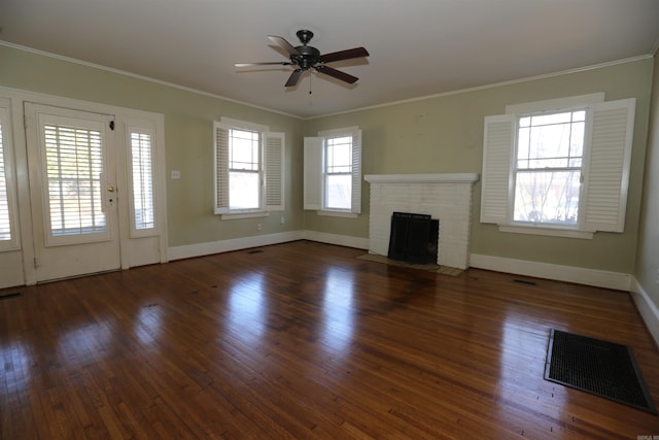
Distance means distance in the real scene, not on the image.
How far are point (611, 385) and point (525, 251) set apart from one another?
8.90 feet

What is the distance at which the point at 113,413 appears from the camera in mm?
1659

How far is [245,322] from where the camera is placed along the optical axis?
281 centimetres

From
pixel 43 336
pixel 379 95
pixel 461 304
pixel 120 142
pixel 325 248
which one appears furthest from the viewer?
pixel 325 248

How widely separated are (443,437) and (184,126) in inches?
204

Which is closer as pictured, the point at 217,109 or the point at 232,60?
the point at 232,60

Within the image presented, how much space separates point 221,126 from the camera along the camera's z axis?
530cm

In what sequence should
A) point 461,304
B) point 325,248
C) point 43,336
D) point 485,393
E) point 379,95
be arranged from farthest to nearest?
1. point 325,248
2. point 379,95
3. point 461,304
4. point 43,336
5. point 485,393

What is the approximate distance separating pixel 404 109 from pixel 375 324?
13.3 feet

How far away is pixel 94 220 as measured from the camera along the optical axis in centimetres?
411

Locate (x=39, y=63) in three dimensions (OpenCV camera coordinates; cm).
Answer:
(-342, -185, 363)

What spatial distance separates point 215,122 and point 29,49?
2274 mm

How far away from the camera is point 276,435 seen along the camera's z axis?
152 cm

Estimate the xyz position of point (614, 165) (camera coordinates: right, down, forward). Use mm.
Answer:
(3421, -656, 3697)

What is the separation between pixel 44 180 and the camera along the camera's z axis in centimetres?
370

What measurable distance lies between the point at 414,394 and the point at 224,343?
145 cm

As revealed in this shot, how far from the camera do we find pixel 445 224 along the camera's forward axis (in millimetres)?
4867

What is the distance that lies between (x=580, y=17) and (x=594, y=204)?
2.21 meters

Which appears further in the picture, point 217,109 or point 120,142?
point 217,109

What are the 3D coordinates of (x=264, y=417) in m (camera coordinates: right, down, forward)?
(-0.35, 1.05, 1.64)

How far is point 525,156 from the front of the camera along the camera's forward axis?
171 inches

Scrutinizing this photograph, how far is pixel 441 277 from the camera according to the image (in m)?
4.29

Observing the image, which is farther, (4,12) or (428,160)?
(428,160)
